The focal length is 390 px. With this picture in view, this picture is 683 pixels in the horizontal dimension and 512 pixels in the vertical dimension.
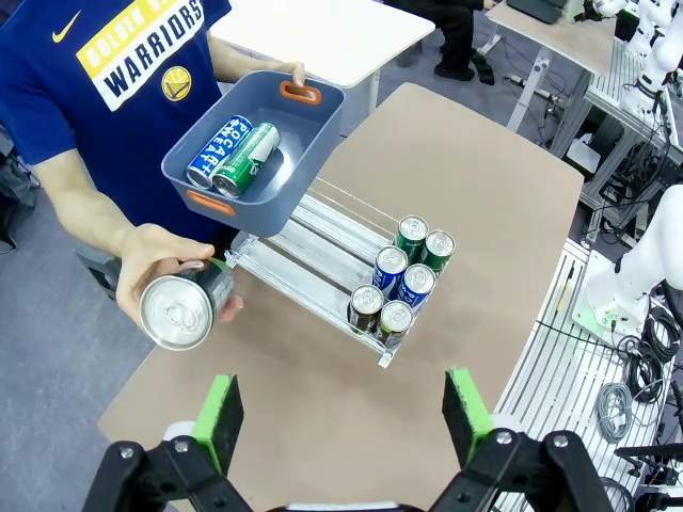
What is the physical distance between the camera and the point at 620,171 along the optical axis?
5.710ft

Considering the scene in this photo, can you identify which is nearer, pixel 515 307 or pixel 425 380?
pixel 425 380

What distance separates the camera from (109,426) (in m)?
0.596

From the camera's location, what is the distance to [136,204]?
68.3 centimetres

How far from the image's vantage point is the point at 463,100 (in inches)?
94.40

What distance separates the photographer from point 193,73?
61.5 cm

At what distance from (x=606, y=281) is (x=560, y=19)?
1.500 metres

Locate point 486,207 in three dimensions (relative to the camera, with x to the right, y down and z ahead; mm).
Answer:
(332, -120, 850)

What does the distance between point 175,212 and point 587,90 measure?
5.663 feet

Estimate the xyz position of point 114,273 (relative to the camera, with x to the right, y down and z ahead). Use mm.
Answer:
(-907, 59, 1339)

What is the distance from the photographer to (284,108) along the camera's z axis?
0.658 meters

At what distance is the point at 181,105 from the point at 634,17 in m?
3.621

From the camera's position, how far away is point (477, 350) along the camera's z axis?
695 mm

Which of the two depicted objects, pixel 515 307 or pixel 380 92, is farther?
pixel 380 92

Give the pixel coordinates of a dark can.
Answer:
[184,307]

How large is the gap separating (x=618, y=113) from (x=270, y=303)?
1.707 metres

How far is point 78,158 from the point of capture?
1.612 feet

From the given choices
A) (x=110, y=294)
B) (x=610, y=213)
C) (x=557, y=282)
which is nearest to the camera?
(x=557, y=282)
